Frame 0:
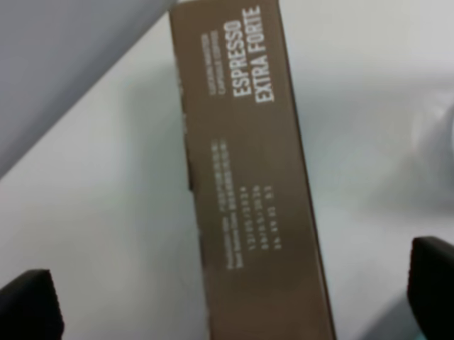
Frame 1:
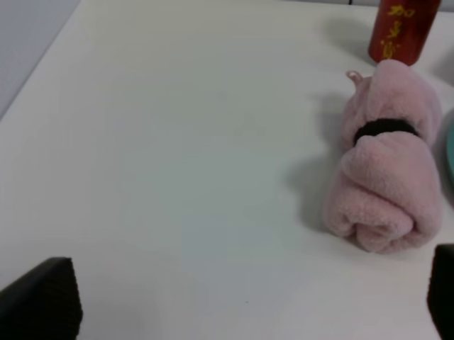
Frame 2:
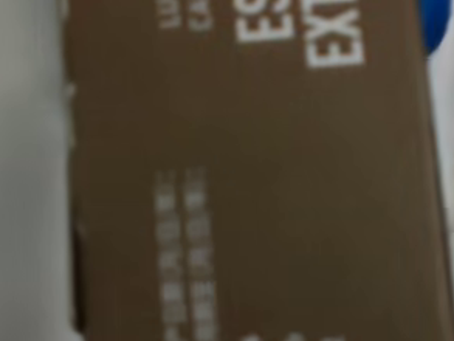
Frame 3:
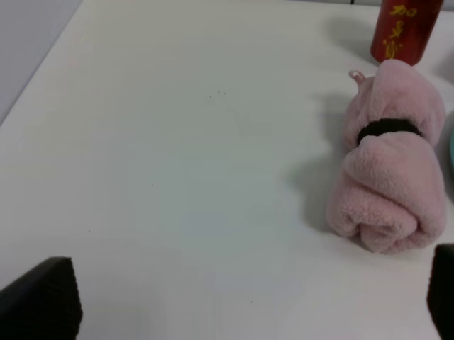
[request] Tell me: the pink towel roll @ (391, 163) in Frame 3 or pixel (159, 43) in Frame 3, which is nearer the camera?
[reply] the pink towel roll @ (391, 163) in Frame 3
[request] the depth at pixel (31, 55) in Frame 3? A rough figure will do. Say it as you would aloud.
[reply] fifty-six centimetres
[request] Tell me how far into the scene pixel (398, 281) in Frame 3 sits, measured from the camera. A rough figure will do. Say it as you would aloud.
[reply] thirty-seven centimetres
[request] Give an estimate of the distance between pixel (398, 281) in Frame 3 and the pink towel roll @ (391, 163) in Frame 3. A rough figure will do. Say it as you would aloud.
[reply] eleven centimetres
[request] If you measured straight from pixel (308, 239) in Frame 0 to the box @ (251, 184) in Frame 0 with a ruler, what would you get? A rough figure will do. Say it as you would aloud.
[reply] two centimetres
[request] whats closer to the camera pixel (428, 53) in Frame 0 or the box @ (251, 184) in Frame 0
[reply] the box @ (251, 184) in Frame 0
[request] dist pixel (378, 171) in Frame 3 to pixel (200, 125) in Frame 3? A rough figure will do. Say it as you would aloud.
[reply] twenty-two centimetres
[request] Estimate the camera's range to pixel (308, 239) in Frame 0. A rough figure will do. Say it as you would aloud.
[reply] eleven centimetres
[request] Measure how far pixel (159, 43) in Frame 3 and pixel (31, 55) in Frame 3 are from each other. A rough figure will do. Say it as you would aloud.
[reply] sixteen centimetres
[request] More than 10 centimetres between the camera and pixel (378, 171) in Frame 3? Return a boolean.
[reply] true
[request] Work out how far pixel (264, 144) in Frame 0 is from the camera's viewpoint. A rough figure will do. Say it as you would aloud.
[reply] twelve centimetres
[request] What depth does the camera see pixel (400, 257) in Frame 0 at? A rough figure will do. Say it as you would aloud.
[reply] seventeen centimetres
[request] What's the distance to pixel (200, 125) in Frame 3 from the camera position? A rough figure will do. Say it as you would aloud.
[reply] forty-nine centimetres
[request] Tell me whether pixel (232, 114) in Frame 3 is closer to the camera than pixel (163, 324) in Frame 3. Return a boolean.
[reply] false
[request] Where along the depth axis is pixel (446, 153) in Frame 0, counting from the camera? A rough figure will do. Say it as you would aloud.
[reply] seventeen centimetres
